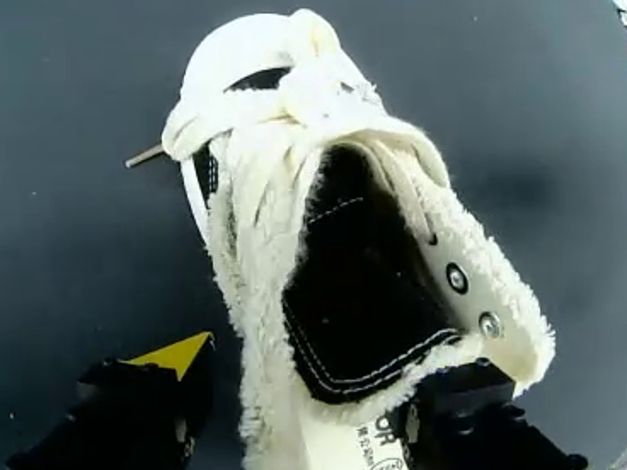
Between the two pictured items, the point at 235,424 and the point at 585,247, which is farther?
the point at 585,247

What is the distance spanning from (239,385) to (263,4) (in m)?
0.219

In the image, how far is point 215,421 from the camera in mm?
153

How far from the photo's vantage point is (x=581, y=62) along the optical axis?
0.268 metres

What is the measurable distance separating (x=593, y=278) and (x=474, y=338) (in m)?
0.219

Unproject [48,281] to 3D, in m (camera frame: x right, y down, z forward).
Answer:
(-0.131, 0.026, 0.143)

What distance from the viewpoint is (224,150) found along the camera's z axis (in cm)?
10.5

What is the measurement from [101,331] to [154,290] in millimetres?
35

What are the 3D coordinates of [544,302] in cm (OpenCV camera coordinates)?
(15.5, 4.8, 20.4)

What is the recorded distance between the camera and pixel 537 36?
25.2 cm

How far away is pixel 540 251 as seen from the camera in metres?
0.209

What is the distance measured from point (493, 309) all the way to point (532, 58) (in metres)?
0.271

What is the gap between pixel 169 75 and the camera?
0.172m

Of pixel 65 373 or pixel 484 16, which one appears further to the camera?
pixel 484 16

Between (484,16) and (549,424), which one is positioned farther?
(484,16)

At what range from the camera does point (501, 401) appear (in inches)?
2.68

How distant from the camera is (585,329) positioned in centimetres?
21.2
